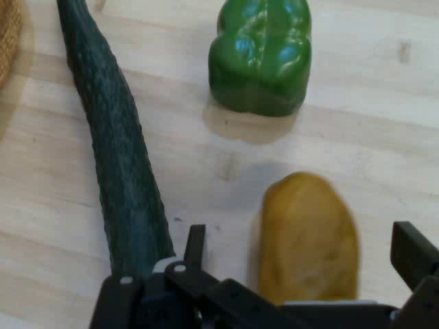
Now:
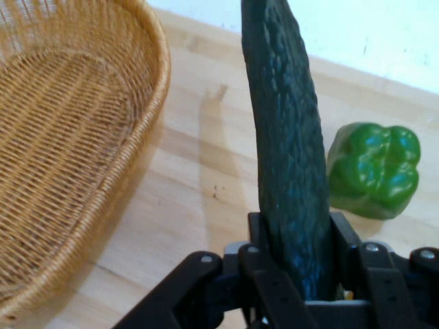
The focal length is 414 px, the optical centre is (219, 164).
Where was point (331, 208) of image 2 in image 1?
[235, 113]
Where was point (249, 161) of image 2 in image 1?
[138, 76]
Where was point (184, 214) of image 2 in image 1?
[65, 148]
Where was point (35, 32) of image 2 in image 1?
out of view
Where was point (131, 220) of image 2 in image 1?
[3, 165]
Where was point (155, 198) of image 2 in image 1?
[29, 135]
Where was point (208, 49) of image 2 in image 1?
out of view
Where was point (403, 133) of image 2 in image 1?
out of view
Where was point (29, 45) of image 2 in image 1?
out of view
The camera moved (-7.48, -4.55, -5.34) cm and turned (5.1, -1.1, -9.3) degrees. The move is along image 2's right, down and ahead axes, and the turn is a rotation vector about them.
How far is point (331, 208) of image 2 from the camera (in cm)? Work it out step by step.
Same point in image 1: (235, 113)
Lens distortion: small
Corrected for the turn = (235, 113) rotated by (-5.1, 1.1, 9.3) degrees = (248, 154)
Parallax in x = 248 - 331 = -83 px
Pixels from centre = 248 - 219 = 29 px
Depth = (focal length * move right - pixels from centre * move ahead) / parallax = (414 * (-7.48) - 29 * (-5.34)) / (-83) = (-3096.72 - (-154.86)) / (-83) = -2941.86 / (-83) = 35.4 cm
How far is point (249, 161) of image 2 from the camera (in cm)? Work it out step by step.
Same point in image 1: (138, 76)
Lens distortion: small
Corrected for the turn = (138, 76) rotated by (-5.1, 1.1, 9.3) degrees = (159, 103)
Parallax in x = 159 - 249 = -90 px
Pixels from centre = 159 - 219 = -60 px
Depth = (focal length * move right - pixels from centre * move ahead) / parallax = (414 * (-7.48) - (-60) * (-5.34)) / (-90) = (-3096.72 - 320.4) / (-90) = -3417.12 / (-90) = 38.0 cm
